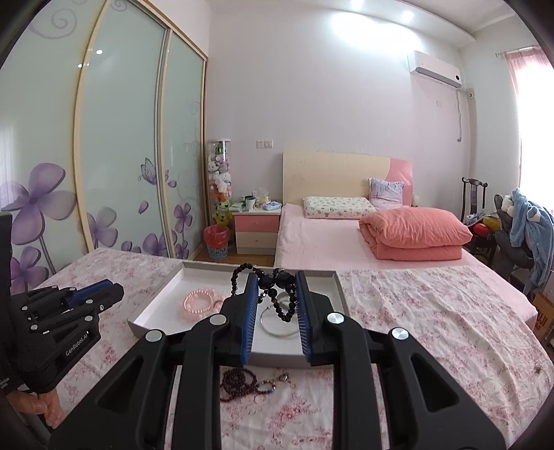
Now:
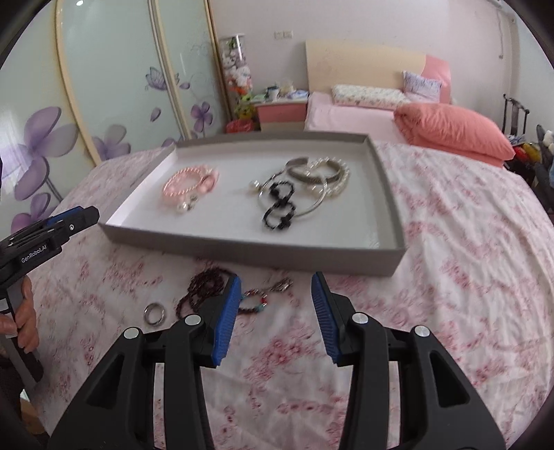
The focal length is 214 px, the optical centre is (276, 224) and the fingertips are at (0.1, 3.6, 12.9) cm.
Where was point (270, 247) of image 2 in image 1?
[272, 355]
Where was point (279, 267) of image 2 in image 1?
[280, 367]
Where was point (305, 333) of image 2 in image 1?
[301, 401]
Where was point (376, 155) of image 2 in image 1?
[341, 286]
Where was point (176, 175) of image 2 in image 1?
[191, 295]
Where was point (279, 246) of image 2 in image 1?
[278, 355]
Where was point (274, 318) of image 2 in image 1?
[281, 395]
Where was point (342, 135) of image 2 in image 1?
[315, 272]
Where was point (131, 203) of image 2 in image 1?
[150, 309]
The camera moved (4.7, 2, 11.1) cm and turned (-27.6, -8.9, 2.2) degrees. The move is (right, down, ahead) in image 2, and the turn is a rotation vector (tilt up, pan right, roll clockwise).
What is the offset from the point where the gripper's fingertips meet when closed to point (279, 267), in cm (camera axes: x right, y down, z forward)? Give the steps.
Same point in image 1: (280, 367)
Lens distortion: large, but it mostly cancels out here
Without the rotation = (280, 367) rotated by (27.6, 8.9, -2.2) degrees = (314, 247)
Disparity in x = 314 - 279 = 35 px
Pixels from centre = 314 - 276 = 38 px
Depth = (focal length · move right - pixels from centre · move ahead) / disparity = (214 · 4.7 - 38 · 11.1) / 35 = (1005.8 - 421.8) / 35 = 584 / 35 = 16.7 cm
Right of the camera = (x - centre x) · depth / focal length = (279 - 276) · 16.7 / 214 = 0.2 cm
Down from the camera = (y - centre y) · depth / focal length = (267 - 224) · 16.7 / 214 = 3.4 cm
Offset = (right, down, depth) - fingertips = (0.2, 3.4, 16.7) - (0.1, 3.6, 12.9) = (0.1, -0.2, 3.8) cm
If I closed now, would that point be between the fingertips? no
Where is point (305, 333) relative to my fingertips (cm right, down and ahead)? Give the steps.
Same point in image 1: (301, 401)
Lens distortion: too large to triangulate
Depth by eye ≈ 13.0 cm
Right of the camera ≈ 1.9 cm
Down from the camera ≈ 7.3 cm
Offset = (right, down, depth) - fingertips = (1.9, 7.3, 13.0) - (0.1, 3.6, 12.9) = (1.8, 3.7, 0.1) cm
If I closed now, would that point be between the fingertips? no
